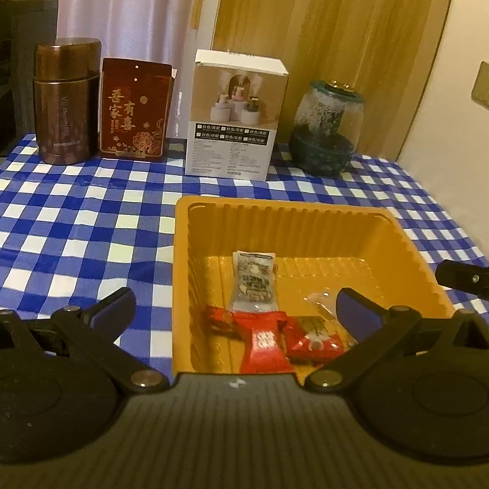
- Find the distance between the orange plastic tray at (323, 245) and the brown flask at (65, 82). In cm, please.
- 43.1 cm.
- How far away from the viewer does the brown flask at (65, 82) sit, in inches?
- 14.6 in.
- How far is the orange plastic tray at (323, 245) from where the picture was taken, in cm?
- 37.5 cm.
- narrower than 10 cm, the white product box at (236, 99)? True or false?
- False.
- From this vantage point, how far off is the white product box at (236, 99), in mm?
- 418 mm.
